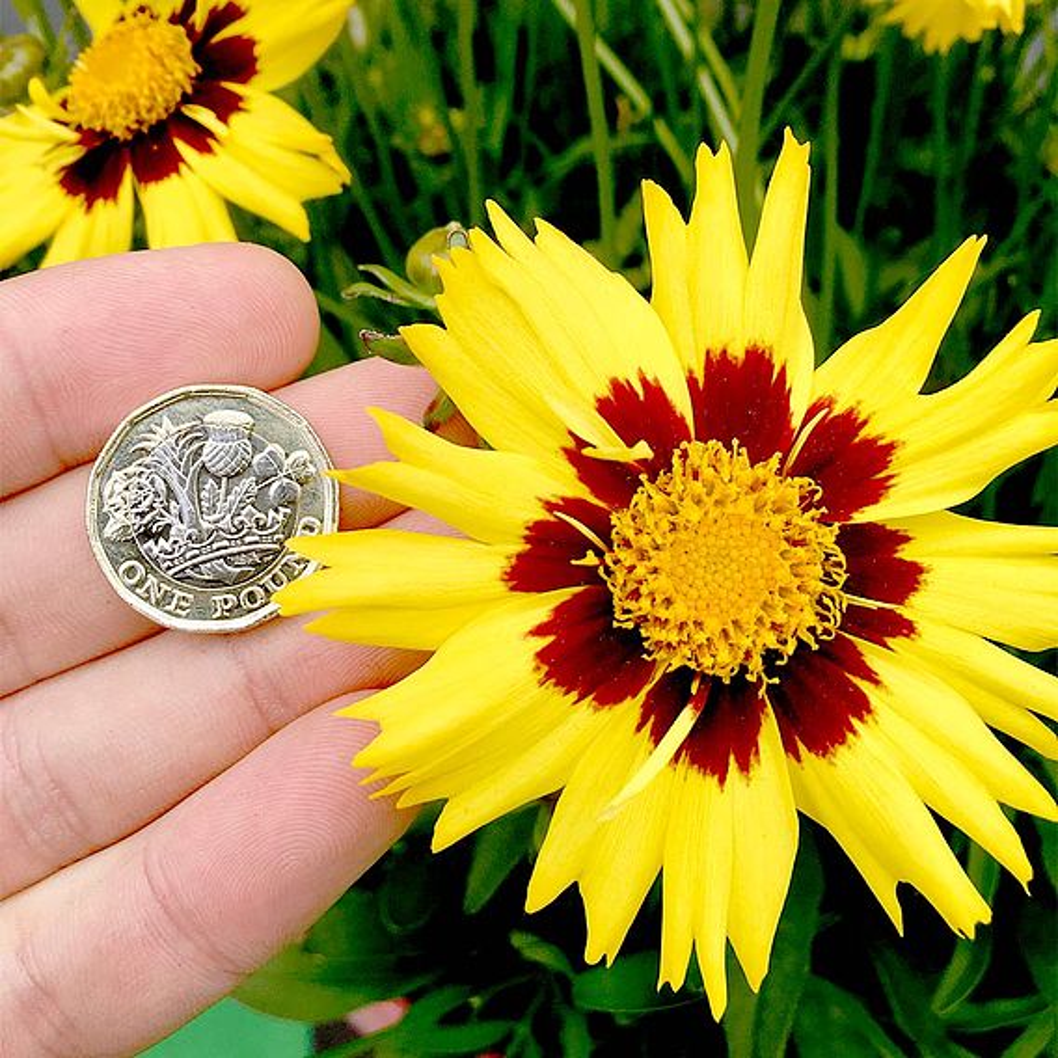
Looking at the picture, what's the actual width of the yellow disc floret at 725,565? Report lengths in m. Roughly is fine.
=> approximately 0.02 meters
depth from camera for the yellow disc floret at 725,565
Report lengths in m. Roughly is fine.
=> approximately 0.18 meters
